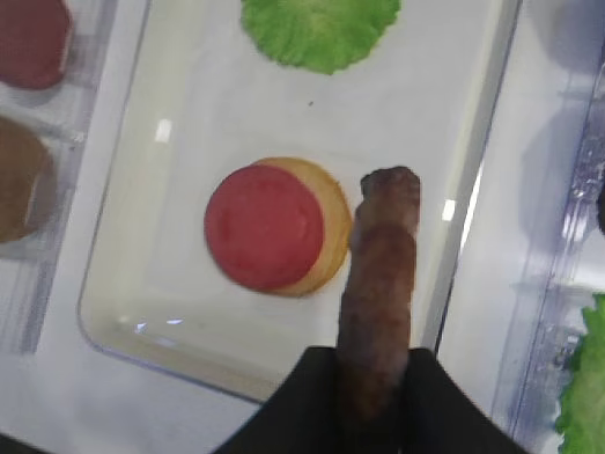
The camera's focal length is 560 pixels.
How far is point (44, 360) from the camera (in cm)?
43.2
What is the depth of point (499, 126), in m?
0.353
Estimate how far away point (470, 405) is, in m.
0.092
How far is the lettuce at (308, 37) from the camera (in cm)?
40.2
